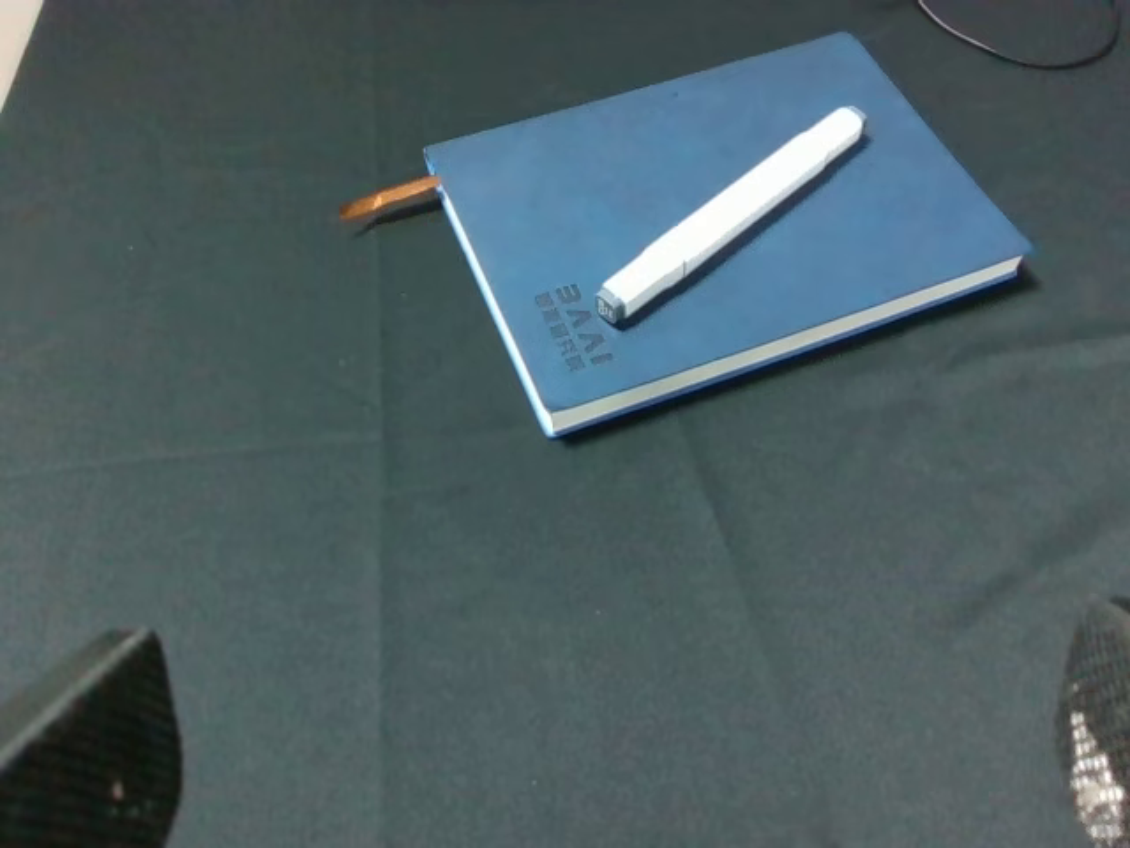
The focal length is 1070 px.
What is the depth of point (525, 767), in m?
0.332
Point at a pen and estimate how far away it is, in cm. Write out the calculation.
Position in the image: (733, 216)
Edge pixels: (718, 194), (745, 230)
Span in the image = sqrt((745 - 718)^2 + (230 - 194)^2) = 45 px
True span ≈ 1.8 cm
Depth = focal length * true span / span in the image = 1070 * 1.8 / 45 = 42.8 cm
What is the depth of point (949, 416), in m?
0.406
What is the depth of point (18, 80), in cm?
51.9
